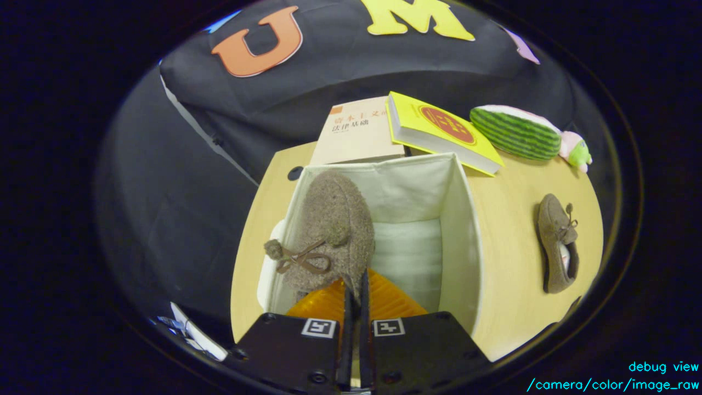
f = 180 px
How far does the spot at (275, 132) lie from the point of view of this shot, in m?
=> About 0.590 m.
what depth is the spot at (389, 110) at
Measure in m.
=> About 0.315 m.
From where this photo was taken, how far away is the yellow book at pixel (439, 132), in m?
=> The depth is 0.254 m.
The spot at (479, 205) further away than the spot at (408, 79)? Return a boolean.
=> false
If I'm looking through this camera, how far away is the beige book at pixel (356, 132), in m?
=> That's 0.311 m.
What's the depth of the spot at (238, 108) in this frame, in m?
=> Roughly 0.465 m from the viewpoint.
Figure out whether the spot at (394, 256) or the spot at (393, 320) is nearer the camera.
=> The spot at (393, 320) is in front.
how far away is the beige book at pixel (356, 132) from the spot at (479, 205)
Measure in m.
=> The distance is about 0.291 m.
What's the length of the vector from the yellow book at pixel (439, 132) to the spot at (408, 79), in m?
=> About 0.337 m, straight-line.
